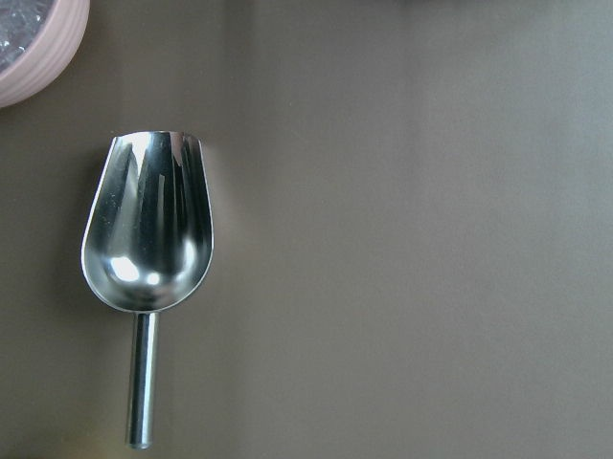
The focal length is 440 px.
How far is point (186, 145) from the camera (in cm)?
35.9
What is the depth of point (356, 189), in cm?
37.5
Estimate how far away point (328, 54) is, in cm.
37.6
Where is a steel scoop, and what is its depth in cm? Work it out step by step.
Pixel: (148, 229)
Edge pixels: (82, 270), (186, 298)
Span in the image = √((186 − 82)² + (298 − 270)²) = 108 px
Physical span ≈ 8.0 cm
Distance from the camera = focal length × physical span ÷ span in the image = 440 × 8.0 ÷ 108 = 32.6 cm
